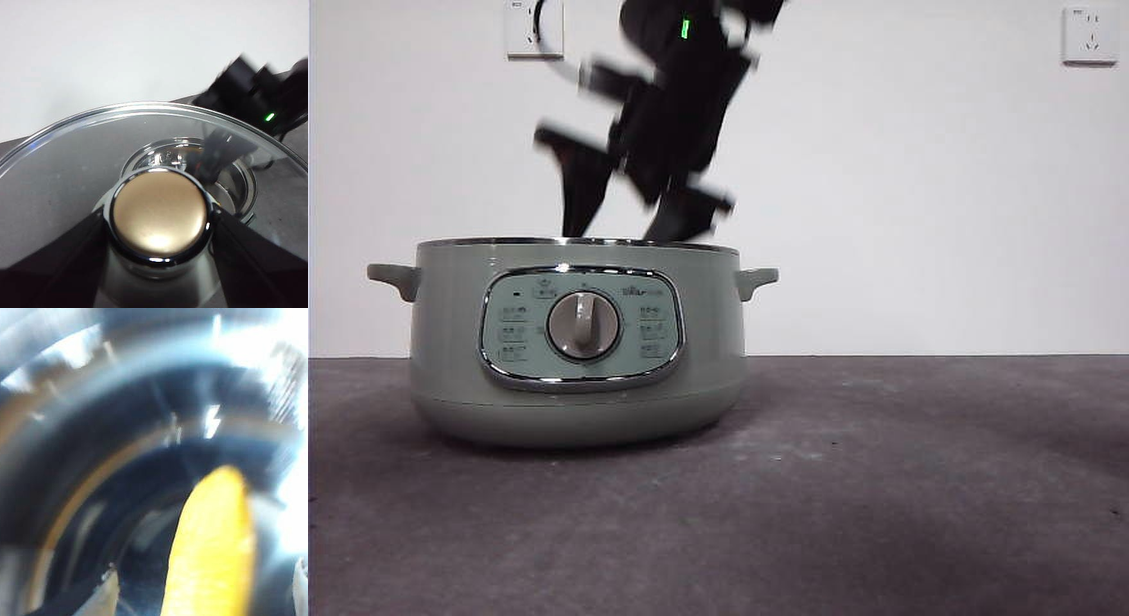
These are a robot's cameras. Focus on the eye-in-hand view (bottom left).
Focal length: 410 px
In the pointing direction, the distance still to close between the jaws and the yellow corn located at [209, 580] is 4 cm.
